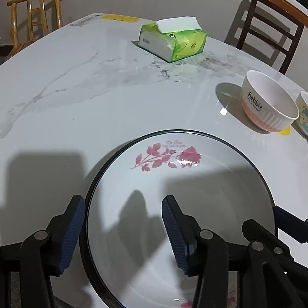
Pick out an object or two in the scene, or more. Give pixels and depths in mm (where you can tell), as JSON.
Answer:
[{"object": "rose plate", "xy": [184, 203]}, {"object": "dark-rimmed plate", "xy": [92, 188], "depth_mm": 133}, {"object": "marble bench", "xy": [64, 105], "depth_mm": 232}]

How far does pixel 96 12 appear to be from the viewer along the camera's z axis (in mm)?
916

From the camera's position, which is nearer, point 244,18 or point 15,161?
point 15,161

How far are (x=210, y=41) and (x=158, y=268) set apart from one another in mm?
581

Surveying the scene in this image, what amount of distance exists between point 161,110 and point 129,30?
33.1cm

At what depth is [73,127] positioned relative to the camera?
21.3 centimetres

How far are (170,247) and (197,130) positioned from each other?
157mm

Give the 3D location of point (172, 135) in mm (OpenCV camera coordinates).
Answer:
(18, -18, 178)

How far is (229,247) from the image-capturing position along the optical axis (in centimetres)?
7.7

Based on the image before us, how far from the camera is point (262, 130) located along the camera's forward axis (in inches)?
10.95

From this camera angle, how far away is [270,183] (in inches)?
8.71

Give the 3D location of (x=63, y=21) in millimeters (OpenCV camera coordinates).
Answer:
(-622, -999, 978)

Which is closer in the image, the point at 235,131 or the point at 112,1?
the point at 235,131

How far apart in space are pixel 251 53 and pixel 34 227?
1304 mm

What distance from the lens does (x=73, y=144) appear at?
199 millimetres

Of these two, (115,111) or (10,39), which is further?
(10,39)

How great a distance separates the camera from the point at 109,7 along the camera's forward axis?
87.9 centimetres

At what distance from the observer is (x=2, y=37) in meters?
1.106
